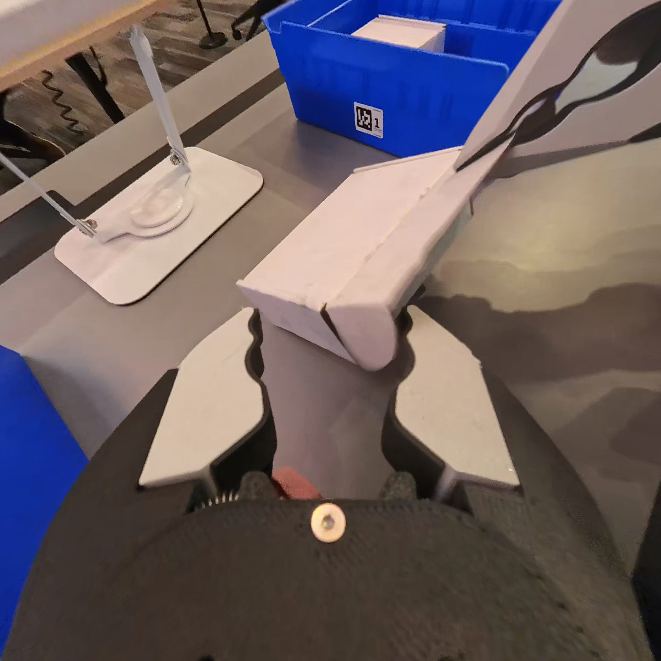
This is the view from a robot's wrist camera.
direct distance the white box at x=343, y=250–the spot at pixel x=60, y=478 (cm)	22
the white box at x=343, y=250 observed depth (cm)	16
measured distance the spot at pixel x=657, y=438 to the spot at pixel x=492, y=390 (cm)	19
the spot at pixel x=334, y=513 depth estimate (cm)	5
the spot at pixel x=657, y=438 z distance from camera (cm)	18
